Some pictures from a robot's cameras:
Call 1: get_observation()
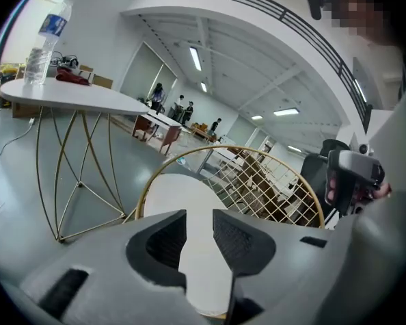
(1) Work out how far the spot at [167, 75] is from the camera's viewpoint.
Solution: around 394 cm
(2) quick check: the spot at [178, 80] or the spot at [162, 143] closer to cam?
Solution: the spot at [162, 143]
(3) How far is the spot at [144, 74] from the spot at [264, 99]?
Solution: around 451 cm
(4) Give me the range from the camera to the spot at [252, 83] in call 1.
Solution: around 264 cm
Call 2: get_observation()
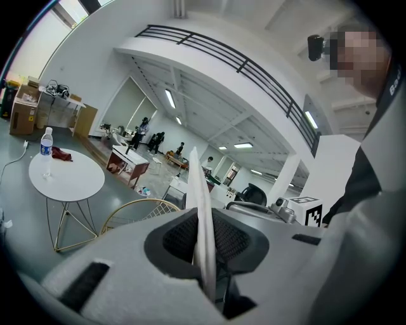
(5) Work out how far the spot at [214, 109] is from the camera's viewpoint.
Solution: around 279 cm
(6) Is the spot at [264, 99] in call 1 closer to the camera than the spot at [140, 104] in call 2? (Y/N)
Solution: Y
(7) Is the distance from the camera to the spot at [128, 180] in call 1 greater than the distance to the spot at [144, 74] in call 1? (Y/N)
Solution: N
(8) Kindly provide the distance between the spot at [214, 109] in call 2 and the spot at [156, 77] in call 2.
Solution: around 225 cm
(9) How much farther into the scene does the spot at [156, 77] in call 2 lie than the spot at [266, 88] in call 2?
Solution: around 75 cm
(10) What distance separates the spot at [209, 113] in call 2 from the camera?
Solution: around 326 cm
